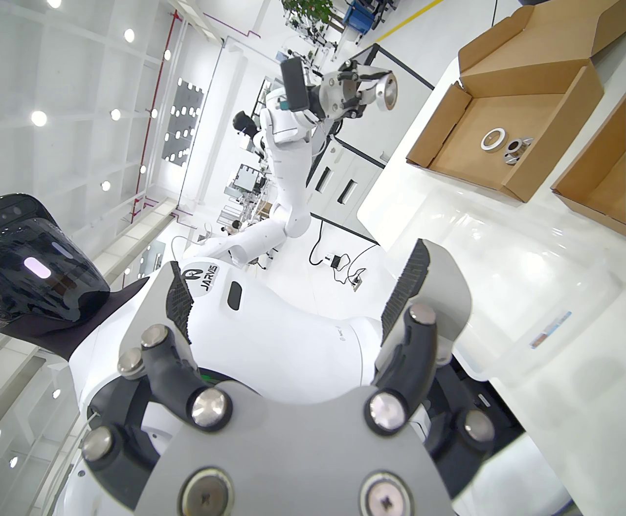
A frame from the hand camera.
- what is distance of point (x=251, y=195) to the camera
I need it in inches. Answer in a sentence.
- The depth of point (x=251, y=195) is 193in.
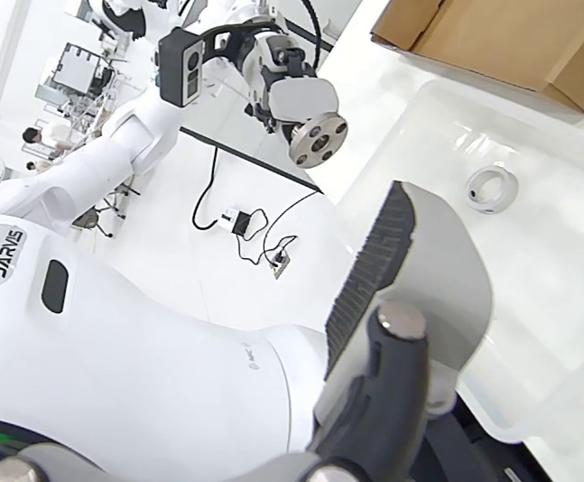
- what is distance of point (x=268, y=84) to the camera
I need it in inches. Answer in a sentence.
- The depth of point (x=268, y=84) is 16in.
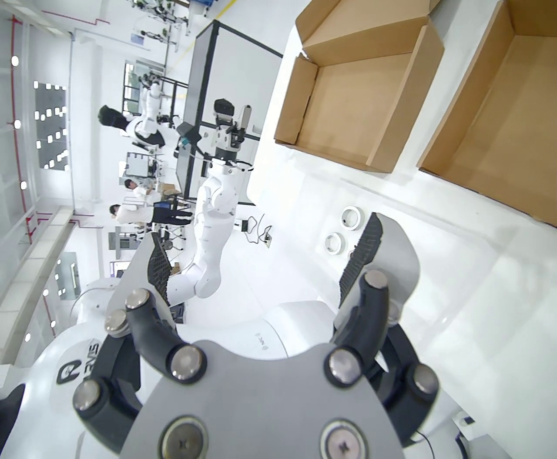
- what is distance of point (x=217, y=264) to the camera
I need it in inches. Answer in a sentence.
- The depth of point (x=217, y=264) is 26in.
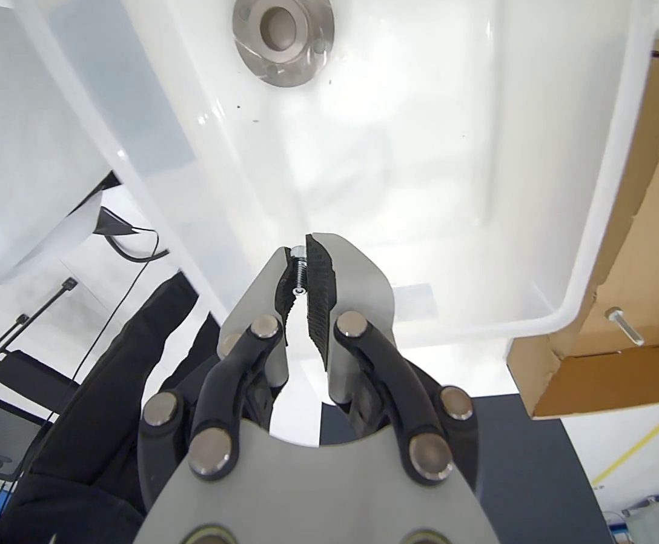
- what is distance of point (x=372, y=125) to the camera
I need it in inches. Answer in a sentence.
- The depth of point (x=372, y=125) is 7in.
